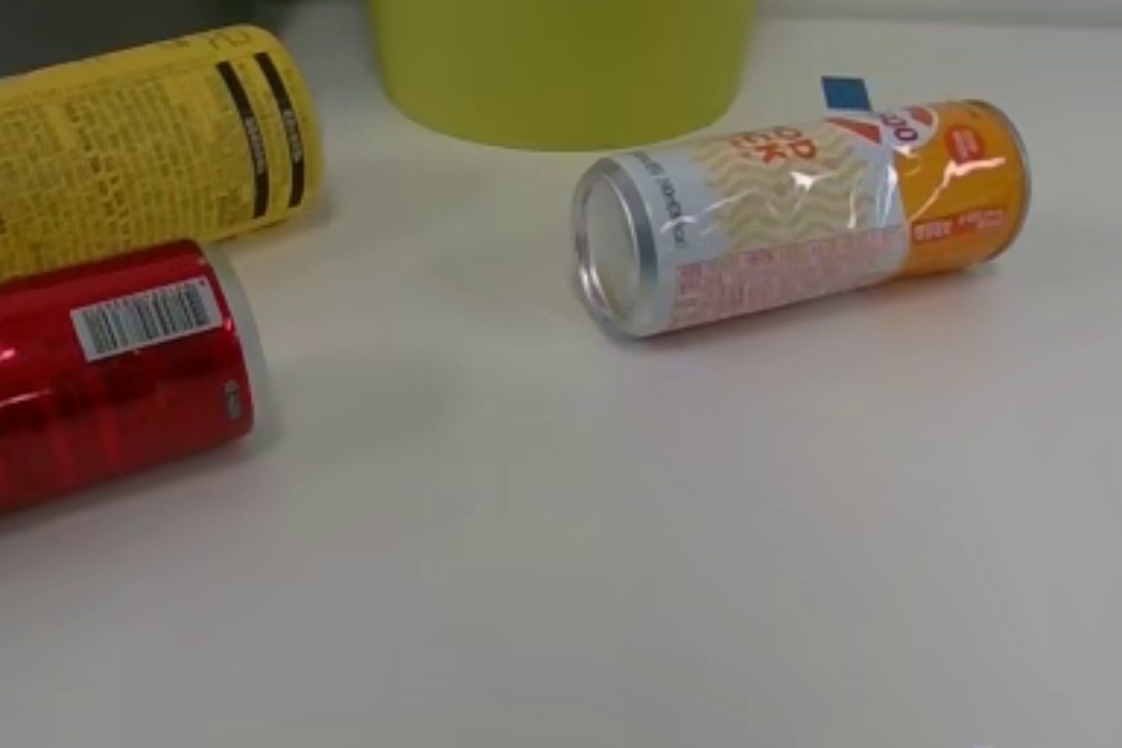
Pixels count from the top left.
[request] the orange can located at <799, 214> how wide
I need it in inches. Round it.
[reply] 2 inches
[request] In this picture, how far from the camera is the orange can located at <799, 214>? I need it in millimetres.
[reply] 323 millimetres
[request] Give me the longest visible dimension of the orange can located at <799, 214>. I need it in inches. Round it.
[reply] 6 inches
